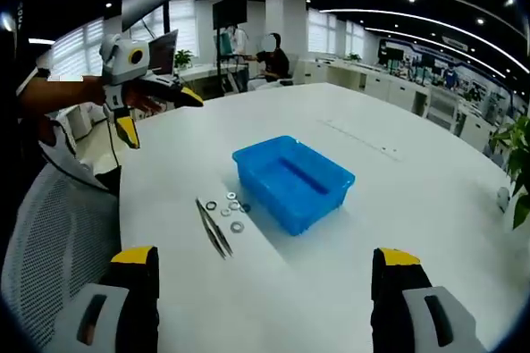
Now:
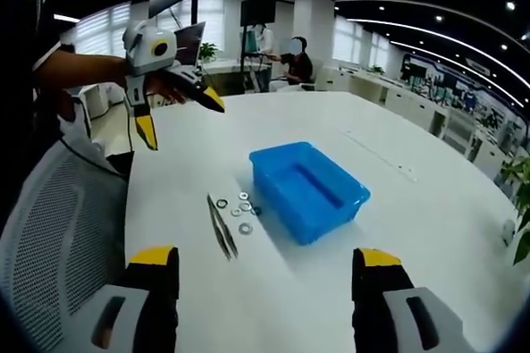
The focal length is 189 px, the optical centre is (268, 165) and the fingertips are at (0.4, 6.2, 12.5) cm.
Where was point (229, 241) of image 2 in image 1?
[222, 241]
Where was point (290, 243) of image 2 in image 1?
[281, 235]
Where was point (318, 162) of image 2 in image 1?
[301, 153]
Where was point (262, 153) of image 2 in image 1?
[245, 151]
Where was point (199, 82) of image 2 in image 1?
[175, 84]
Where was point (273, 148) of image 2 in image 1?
[256, 145]
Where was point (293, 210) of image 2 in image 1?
[281, 203]
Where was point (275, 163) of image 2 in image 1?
[259, 159]
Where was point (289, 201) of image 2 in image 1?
[275, 195]
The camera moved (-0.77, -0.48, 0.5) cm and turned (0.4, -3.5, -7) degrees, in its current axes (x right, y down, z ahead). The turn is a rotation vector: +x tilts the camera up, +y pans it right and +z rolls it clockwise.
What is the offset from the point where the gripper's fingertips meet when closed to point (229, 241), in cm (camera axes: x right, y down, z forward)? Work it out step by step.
Same point in image 1: (222, 241)
Lens distortion: small
With the camera's turn undone = (222, 241) rotated by (-0.4, 3.5, 7) degrees = (225, 236)
Shift in y = 236 - 241 = -5 px, too small to triangulate
Estimated depth: about 22.9 cm
Right of the camera: about -5.1 cm
Down from the camera: about 9.8 cm
Offset = (right, down, depth) - fingertips = (-5.1, 9.8, 22.9) - (0.4, 6.2, 12.5) = (-5.5, 3.6, 10.4) cm
Between the fingers? no
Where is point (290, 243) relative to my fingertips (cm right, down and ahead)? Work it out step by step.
Same point in image 1: (281, 235)
Lens distortion: small
With the camera's turn undone = (281, 235) rotated by (-0.4, 3.5, 7) degrees = (284, 239)
Shift in x = 284 - 290 = -6 px, too small to triangulate
Estimated depth: about 23.4 cm
Right of the camera: about 2.8 cm
Down from the camera: about 10.2 cm
Offset = (right, down, depth) - fingertips = (2.8, 10.2, 23.4) - (0.4, 6.2, 12.5) = (2.4, 4.0, 10.9) cm
Between the fingers? no
